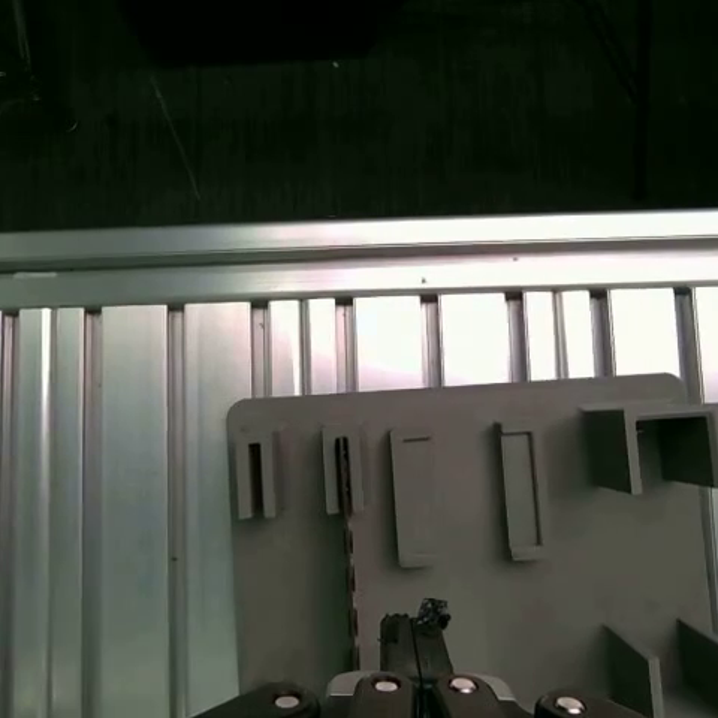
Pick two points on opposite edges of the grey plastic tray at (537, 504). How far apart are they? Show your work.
True span ≈ 21.0 cm
Opposite edges: (235, 570), (705, 546)
Span in the image = √((705 - 235)² + (570 - 546)²) = 471 px
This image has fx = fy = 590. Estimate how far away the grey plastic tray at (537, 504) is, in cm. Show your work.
Distance = focal length × true span / span in the image = 590 × 21.0 / 471 = 26.3 cm
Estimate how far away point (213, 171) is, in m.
1.072
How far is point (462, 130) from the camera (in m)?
1.074
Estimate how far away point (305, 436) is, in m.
0.264
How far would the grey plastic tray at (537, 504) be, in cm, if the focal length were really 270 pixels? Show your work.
Distance = focal length × true span / span in the image = 270 × 21.0 / 471 = 12.0 cm
